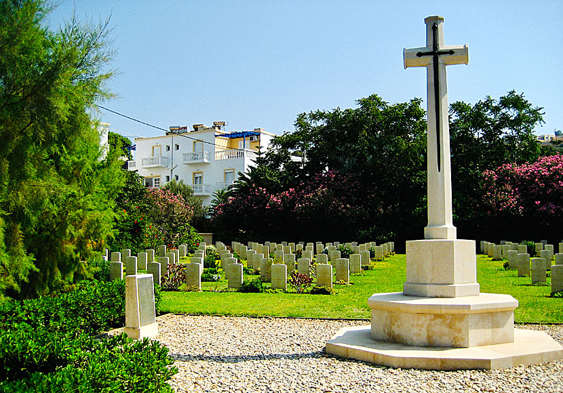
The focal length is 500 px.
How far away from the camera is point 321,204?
30.9m

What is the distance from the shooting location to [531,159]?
3234cm

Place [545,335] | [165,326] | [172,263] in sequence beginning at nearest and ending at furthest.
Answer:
[545,335]
[165,326]
[172,263]

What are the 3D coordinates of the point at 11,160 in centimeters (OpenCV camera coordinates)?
(-426, -57, 789)

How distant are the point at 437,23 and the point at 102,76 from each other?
19.8 ft

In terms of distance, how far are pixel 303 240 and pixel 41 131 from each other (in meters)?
25.8

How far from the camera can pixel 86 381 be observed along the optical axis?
3615 millimetres

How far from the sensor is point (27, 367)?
466 cm

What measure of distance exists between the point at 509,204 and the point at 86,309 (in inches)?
1046

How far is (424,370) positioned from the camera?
19.3 ft

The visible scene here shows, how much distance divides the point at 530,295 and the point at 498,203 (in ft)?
60.6

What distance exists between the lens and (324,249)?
23875 millimetres

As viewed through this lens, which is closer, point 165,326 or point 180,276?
point 165,326

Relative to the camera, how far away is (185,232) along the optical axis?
29.5 m

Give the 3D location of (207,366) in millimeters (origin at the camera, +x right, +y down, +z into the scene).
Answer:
(-932, 2153, 6348)

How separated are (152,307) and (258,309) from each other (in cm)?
294

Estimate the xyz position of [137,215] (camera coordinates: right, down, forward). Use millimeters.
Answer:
(-6734, 871, 23406)

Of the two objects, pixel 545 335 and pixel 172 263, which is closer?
pixel 545 335

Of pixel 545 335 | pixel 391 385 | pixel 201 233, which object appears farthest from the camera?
pixel 201 233

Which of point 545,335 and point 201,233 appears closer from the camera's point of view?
point 545,335

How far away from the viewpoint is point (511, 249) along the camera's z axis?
22969 mm

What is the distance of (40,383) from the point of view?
12.0 feet

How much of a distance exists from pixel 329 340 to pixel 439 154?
316 centimetres
